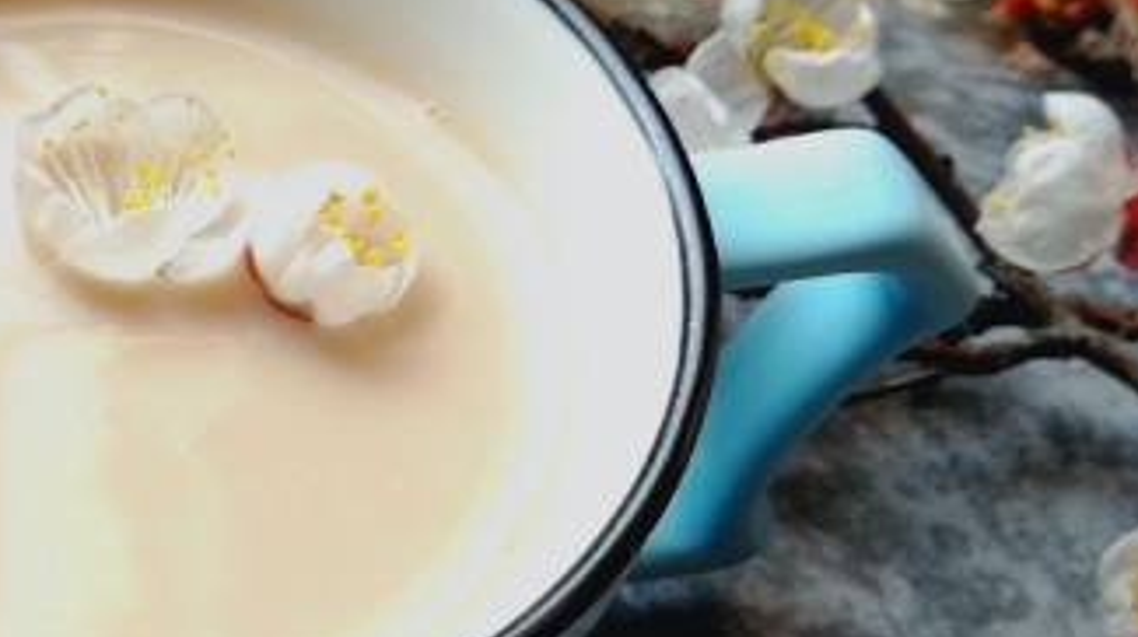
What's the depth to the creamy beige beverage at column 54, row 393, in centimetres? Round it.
Looks like 30 centimetres.
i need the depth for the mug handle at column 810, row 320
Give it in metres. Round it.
Depth: 0.32 metres.
